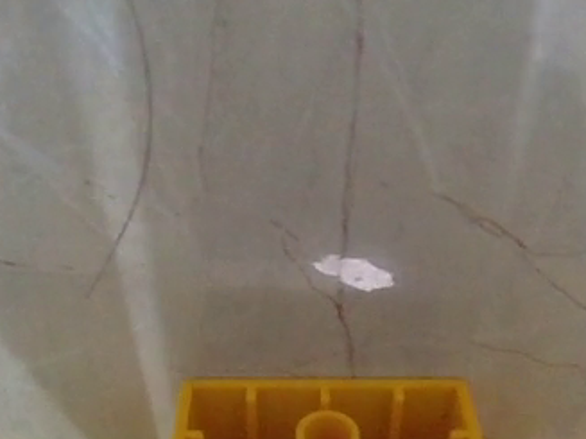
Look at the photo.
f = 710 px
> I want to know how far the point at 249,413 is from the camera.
7.4 cm or so.
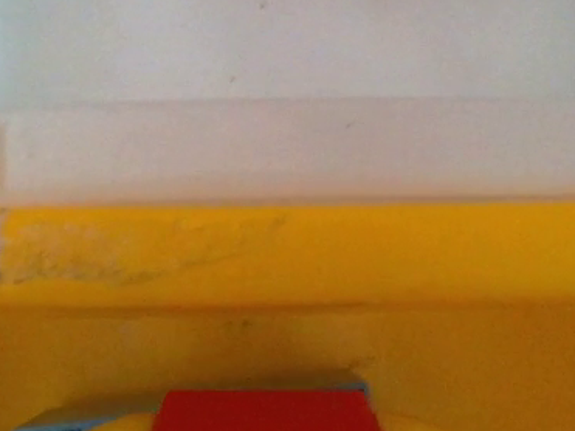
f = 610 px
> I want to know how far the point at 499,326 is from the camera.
13.5 cm or so.
